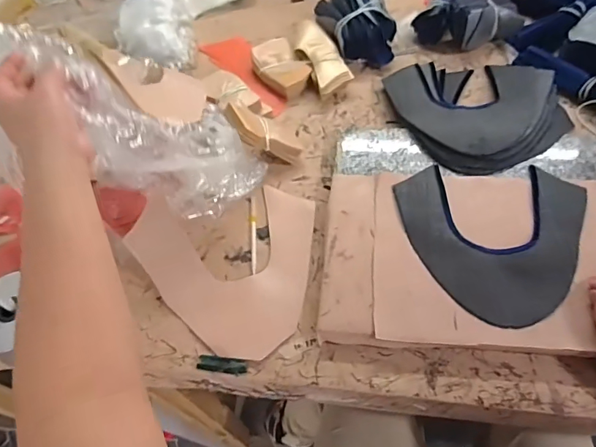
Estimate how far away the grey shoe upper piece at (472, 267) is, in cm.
52.5
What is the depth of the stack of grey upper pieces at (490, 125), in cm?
63.8
